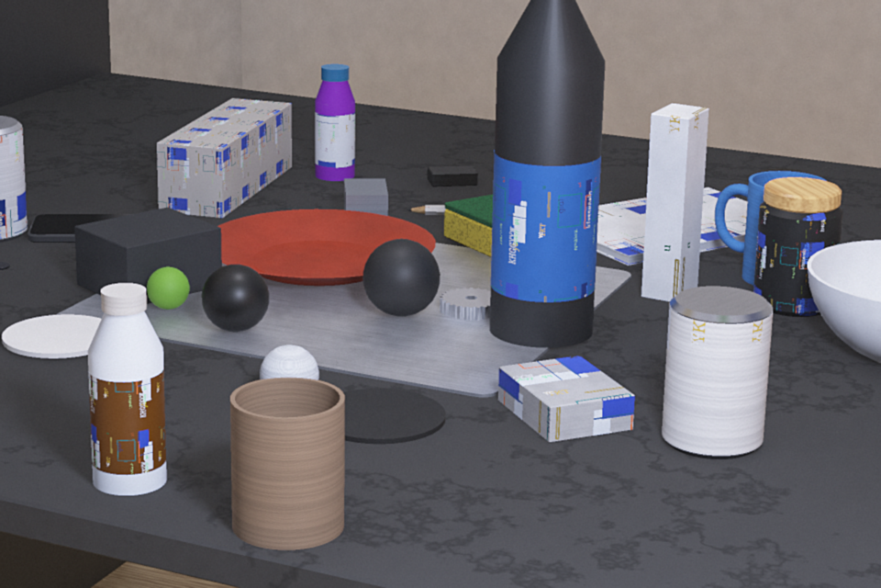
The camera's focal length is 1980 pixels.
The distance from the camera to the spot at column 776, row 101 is 4.38 m.
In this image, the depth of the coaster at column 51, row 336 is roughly 1.63 m.
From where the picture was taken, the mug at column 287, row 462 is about 1.26 m away.
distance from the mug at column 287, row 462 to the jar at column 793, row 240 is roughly 0.62 m
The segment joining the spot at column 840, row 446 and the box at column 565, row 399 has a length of 0.20 m.
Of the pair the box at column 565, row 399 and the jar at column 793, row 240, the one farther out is the jar.
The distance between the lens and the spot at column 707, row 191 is 2.08 m.
